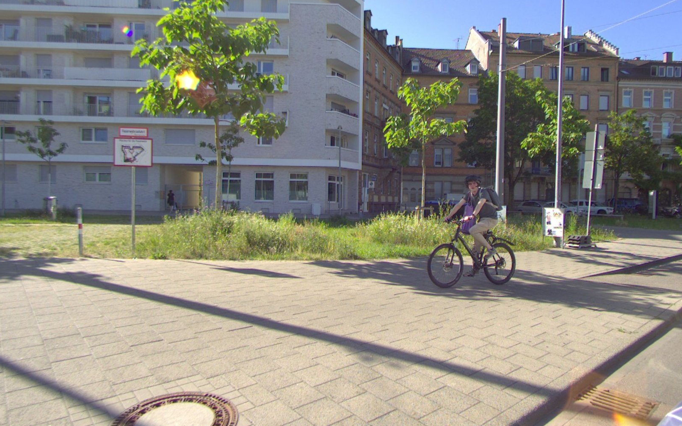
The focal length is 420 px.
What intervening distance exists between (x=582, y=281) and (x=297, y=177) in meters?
28.5

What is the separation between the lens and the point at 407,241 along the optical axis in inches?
480

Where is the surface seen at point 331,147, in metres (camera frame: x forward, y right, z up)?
(34.02, -0.78, 5.16)

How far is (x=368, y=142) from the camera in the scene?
131 ft

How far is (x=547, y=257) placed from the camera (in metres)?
10.6

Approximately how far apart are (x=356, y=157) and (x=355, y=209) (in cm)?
451

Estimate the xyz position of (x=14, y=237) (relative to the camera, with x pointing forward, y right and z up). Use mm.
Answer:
(11482, -8875, -631)

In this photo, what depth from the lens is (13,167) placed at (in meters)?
34.3

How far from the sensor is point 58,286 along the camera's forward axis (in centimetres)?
583

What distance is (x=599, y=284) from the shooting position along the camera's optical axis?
24.4ft

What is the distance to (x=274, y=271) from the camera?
24.4 feet

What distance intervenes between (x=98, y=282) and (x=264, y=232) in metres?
4.23

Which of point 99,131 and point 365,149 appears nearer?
point 99,131

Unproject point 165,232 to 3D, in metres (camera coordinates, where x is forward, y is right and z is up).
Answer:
(10.44, -4.34, -0.47)

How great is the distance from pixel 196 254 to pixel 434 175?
142 ft

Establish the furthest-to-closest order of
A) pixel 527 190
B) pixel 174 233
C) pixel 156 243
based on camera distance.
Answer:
pixel 527 190 > pixel 174 233 > pixel 156 243

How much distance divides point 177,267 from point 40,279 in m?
1.97

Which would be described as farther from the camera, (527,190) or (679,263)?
(527,190)

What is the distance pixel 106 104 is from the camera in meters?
33.0

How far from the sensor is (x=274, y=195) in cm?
3460

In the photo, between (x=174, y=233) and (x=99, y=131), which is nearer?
(x=174, y=233)

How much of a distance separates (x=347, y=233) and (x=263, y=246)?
5.93 meters

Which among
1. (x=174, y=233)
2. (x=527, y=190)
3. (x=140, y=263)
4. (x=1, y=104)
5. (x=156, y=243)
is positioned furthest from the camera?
(x=527, y=190)
